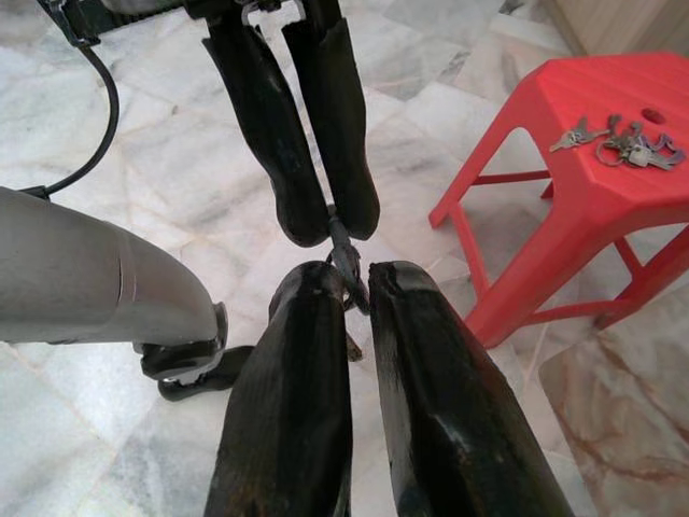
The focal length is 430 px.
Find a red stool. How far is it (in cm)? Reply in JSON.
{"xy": [604, 204], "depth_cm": 53.4}
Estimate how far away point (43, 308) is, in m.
0.26
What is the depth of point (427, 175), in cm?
105.7
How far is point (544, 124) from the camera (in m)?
0.60
